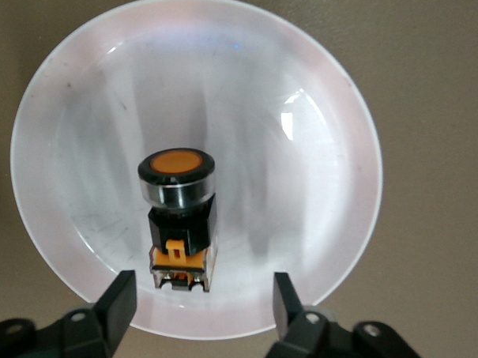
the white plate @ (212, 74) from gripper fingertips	10.9 cm.
